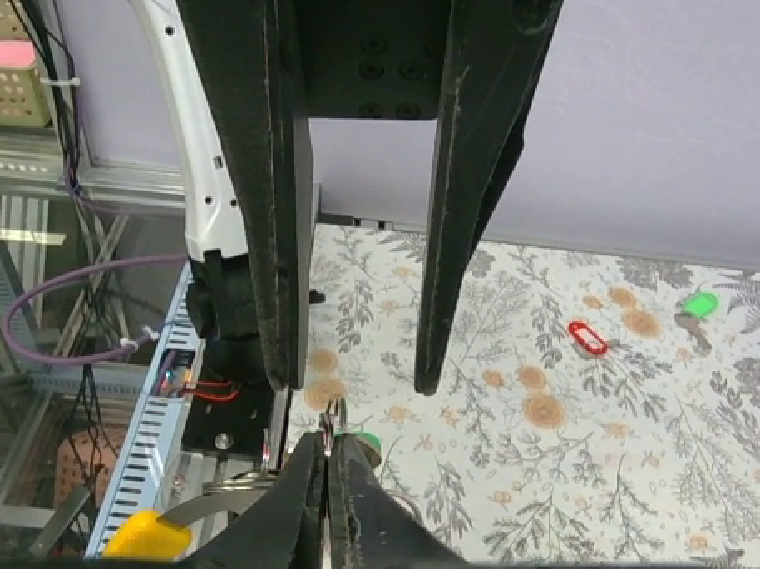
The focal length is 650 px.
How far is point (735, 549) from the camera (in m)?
0.522
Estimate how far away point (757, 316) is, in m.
0.712
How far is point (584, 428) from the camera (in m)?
0.592
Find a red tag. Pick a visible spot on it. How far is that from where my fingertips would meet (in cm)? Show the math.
Where the fingertips would meet: at (330, 446), depth ≈ 14.9 cm
Red tag: at (591, 341), depth ≈ 66.5 cm
Ahead = object depth - fingertip depth = 66.5 - 14.9 = 51.6 cm
Right of the fingertips ≈ 26.5 cm
Down from the fingertips ≈ -4.2 cm
Straight-line distance = sqrt(ahead^2 + right^2 + down^2) = sqrt(51.6^2 + 26.5^2 + (-4.2)^2) = 58.2 cm
